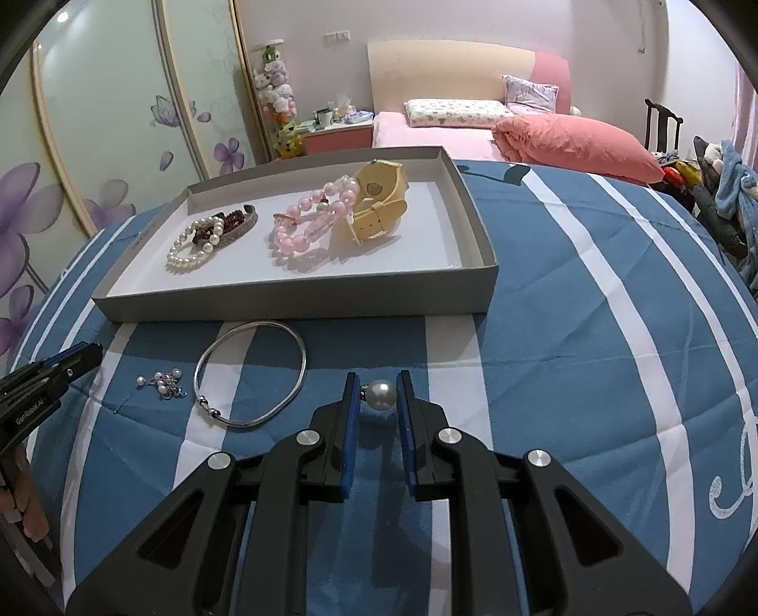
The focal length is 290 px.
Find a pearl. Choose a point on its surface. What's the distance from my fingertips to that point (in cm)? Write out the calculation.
Where the fingertips would meet: at (380, 388), depth ≈ 12.9 cm
Pearl: at (380, 392), depth ≈ 11.7 cm
Ahead = object depth − fingertip depth = 11.7 − 12.9 = -1.2 cm
Right of the fingertips ≈ 0.0 cm
Down from the fingertips ≈ -0.2 cm
Distance = √(ahead² + right² + down²) = √((-1.2)² + 0.0² + (-0.2)²) = 1.2 cm
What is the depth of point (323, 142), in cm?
166.6
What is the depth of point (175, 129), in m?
0.983
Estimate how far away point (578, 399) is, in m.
0.118
